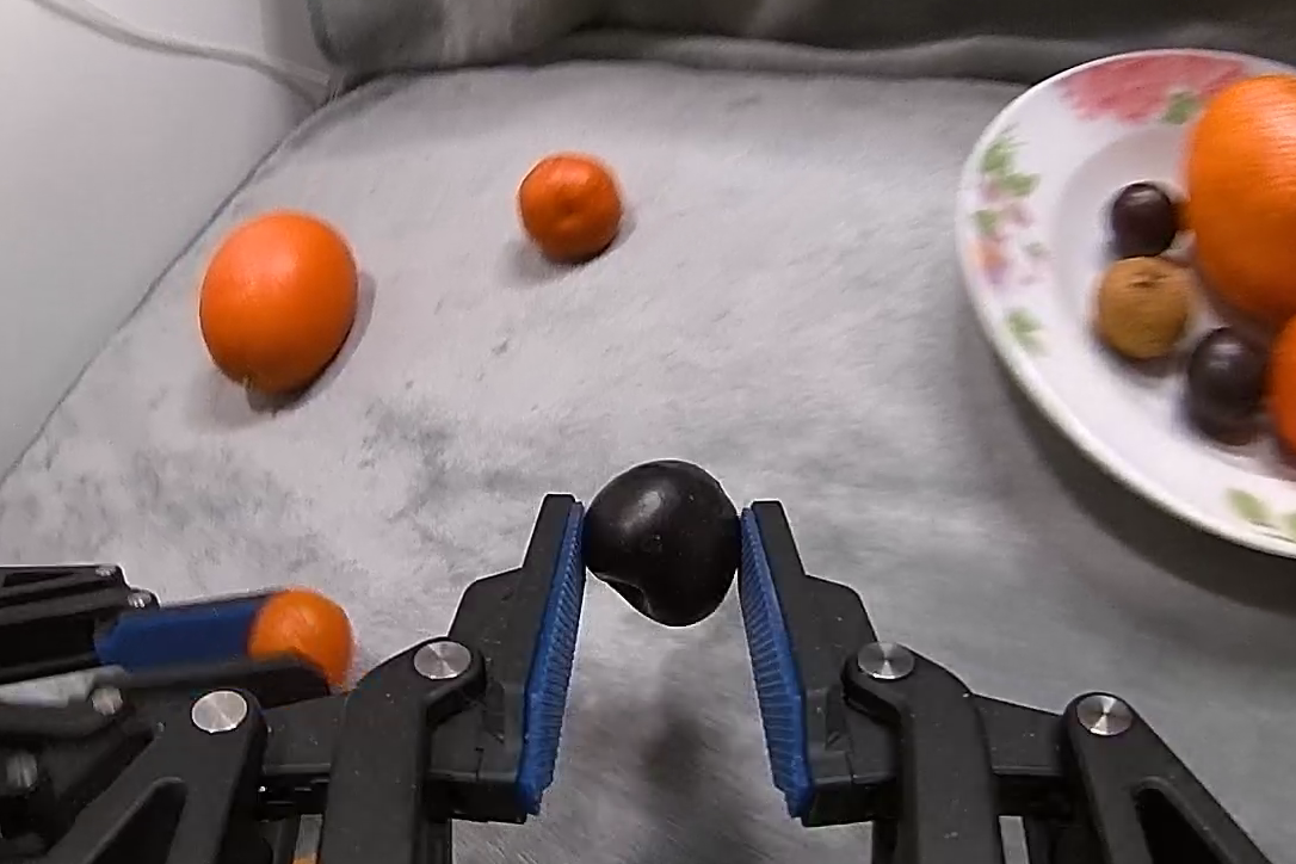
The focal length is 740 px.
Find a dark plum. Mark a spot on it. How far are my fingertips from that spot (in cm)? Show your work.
Where the fingertips would meet: at (659, 537), depth ≈ 12.9 cm
Dark plum: at (664, 557), depth ≈ 11.1 cm
Ahead = object depth - fingertip depth = 11.1 - 12.9 = -1.8 cm
Right of the fingertips ≈ 0.1 cm
Down from the fingertips ≈ -0.2 cm
Distance = sqrt(ahead^2 + right^2 + down^2) = sqrt((-1.8)^2 + 0.1^2 + (-0.2)^2) = 1.8 cm
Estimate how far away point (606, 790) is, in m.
0.13
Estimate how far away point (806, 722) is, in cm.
7.1
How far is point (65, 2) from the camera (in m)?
0.30
